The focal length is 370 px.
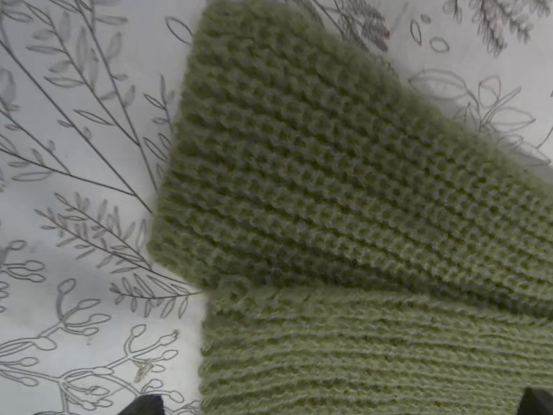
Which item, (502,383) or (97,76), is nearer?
(97,76)

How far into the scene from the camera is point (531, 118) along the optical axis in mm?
116

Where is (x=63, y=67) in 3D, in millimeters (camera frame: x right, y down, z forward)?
(-53, -34, 103)

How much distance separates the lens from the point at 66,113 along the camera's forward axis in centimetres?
10.7

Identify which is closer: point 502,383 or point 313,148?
point 313,148

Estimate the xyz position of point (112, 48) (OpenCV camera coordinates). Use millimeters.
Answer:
(-41, -39, 103)

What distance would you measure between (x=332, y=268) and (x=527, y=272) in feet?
0.250

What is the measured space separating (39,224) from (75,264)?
0.014m

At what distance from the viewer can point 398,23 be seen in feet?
0.342

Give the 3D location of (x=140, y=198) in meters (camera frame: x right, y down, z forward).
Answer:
(-0.038, -0.003, 0.115)

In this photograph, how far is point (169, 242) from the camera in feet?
0.379

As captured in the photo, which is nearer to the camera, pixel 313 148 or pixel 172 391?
pixel 313 148

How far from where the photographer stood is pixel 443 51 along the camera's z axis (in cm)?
10.8

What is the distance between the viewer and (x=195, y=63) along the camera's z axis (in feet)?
0.338

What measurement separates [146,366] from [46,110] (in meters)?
0.079

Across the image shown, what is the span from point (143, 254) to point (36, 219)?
0.029m

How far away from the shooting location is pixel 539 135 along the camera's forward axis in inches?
4.64

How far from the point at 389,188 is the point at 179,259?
6.8 cm

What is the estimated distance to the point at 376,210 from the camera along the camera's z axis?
0.116 meters

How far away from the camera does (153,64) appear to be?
0.104 m

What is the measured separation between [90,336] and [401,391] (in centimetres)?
10.9
